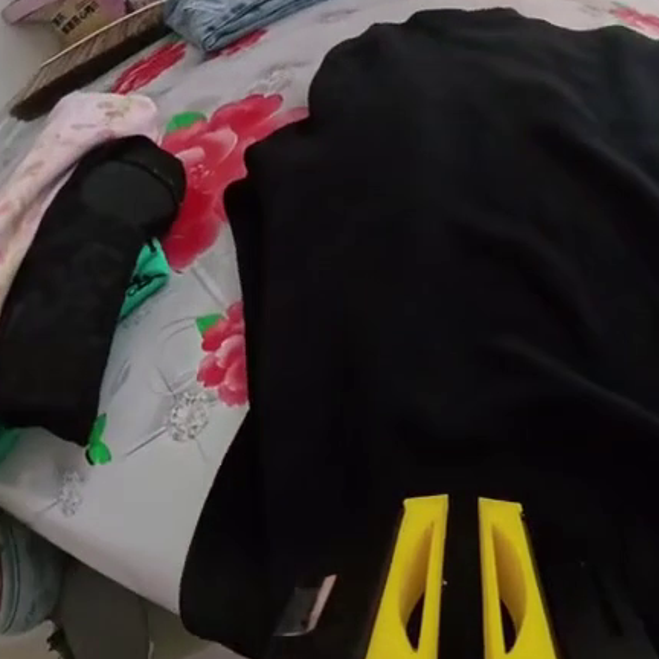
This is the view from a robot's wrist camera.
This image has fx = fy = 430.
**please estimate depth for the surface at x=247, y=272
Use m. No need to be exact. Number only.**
0.29

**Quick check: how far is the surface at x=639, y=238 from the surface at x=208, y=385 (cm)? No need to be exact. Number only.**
27

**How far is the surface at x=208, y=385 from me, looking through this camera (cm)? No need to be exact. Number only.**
27

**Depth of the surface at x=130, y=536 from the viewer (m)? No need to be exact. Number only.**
0.24

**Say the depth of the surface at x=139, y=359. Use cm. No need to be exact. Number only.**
30

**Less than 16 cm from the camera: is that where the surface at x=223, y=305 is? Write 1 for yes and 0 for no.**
0

